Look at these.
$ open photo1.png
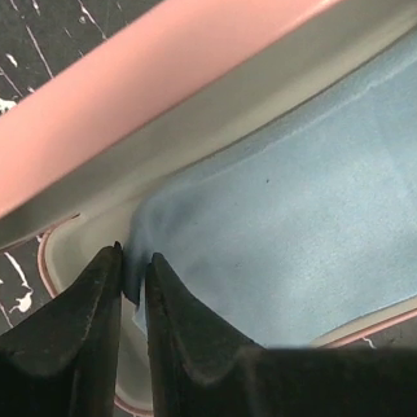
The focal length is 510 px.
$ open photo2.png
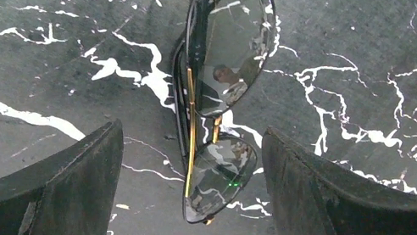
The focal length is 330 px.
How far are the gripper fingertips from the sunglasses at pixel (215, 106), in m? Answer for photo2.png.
0.017 meters
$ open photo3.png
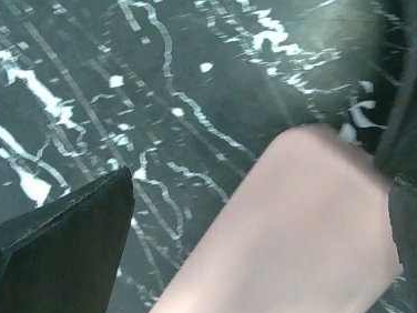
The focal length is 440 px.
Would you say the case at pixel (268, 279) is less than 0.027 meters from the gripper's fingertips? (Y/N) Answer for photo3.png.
N
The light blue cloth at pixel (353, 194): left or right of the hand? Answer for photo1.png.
right
